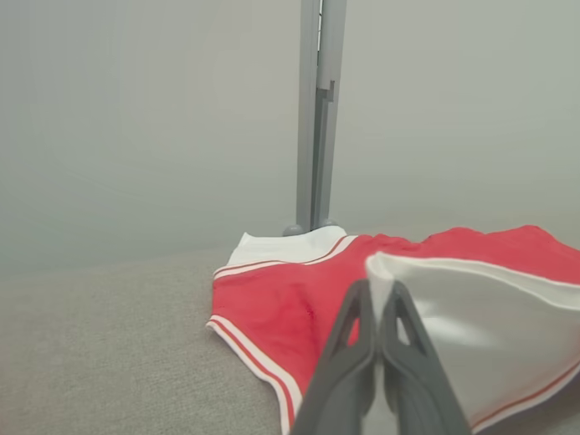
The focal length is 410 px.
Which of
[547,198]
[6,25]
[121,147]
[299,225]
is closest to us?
[6,25]

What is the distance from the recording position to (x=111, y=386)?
26.4 cm

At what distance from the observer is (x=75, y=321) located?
1.084ft

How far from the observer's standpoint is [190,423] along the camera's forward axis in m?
0.235

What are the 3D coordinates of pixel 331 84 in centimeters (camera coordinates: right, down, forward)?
(7.2, -22.1, 72.0)

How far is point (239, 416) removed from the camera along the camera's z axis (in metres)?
0.238

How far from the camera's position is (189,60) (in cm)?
64.7

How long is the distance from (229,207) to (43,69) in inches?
11.85

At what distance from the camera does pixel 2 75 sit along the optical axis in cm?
59.8

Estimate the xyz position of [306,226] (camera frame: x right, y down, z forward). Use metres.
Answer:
(0.034, 0.018, 0.803)

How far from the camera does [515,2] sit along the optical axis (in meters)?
0.734

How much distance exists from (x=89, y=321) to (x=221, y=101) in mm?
431

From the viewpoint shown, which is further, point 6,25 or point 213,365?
point 6,25

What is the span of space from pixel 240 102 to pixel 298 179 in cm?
15.9

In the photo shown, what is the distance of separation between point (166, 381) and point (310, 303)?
0.107 meters

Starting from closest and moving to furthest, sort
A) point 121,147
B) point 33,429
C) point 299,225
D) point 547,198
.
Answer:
point 33,429 → point 121,147 → point 299,225 → point 547,198

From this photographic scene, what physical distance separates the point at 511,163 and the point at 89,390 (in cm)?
90.9

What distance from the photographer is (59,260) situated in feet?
2.300

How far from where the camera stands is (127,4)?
1.979 ft

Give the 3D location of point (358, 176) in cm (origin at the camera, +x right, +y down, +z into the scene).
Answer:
(13.3, -7.9, 80.1)

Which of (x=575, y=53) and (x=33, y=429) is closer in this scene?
(x=33, y=429)

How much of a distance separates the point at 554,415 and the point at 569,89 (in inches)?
34.41
